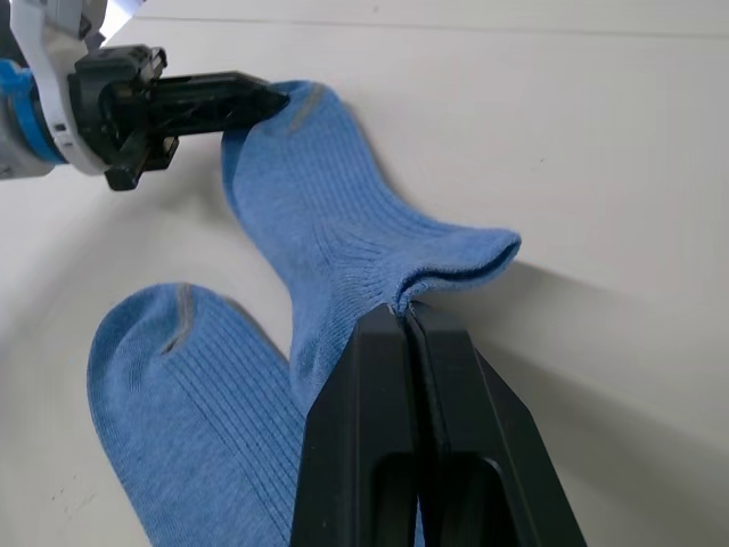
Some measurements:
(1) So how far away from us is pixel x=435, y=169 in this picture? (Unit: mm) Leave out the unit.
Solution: 205
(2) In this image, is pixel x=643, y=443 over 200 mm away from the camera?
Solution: No
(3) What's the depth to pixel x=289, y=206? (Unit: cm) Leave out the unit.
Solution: 20.7
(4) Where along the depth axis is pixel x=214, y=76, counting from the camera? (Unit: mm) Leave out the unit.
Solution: 236
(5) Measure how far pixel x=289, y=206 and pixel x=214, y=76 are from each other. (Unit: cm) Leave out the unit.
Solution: 9.2
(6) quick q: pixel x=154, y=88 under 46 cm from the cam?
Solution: Yes
